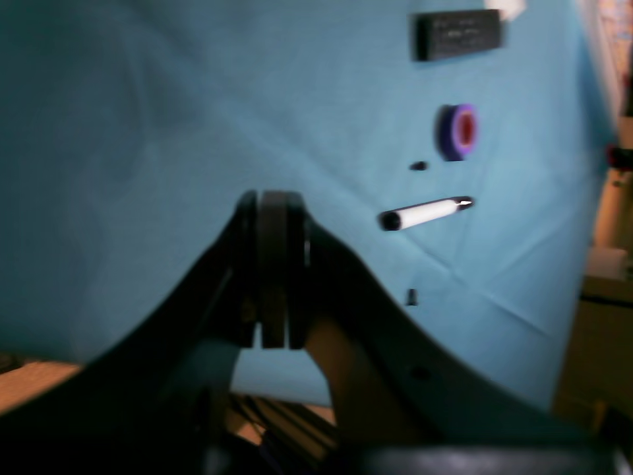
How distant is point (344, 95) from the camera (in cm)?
27.9

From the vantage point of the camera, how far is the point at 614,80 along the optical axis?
0.82m

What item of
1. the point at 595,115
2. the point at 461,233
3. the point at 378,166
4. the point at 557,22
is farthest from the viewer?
the point at 595,115

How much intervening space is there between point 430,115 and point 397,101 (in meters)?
0.06

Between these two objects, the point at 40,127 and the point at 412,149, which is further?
the point at 412,149

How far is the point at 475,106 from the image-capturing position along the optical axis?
0.42 metres

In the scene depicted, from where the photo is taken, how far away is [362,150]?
30.2 centimetres

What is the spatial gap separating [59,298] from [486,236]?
1.543 feet

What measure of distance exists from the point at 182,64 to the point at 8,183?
105 mm

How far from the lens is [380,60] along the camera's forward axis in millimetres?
301

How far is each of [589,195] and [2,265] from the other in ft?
3.18

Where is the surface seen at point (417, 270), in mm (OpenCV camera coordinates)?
(102, 34, 384)

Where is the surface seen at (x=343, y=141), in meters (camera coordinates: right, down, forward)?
(0.020, -0.075, 0.286)

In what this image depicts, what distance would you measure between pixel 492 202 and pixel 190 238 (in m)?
0.41

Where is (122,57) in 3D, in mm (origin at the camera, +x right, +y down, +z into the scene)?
(-96, -89, 171)

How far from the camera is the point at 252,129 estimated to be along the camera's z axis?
0.23m

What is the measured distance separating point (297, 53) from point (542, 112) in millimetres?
472

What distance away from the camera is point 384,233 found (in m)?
0.34

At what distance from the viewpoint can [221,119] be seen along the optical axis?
0.21 m

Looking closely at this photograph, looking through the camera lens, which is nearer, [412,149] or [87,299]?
[87,299]

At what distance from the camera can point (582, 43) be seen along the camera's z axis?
647 millimetres

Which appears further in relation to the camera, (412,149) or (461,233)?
(461,233)

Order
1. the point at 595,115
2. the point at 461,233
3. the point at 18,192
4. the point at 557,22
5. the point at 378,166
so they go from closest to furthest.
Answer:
1. the point at 18,192
2. the point at 378,166
3. the point at 461,233
4. the point at 557,22
5. the point at 595,115
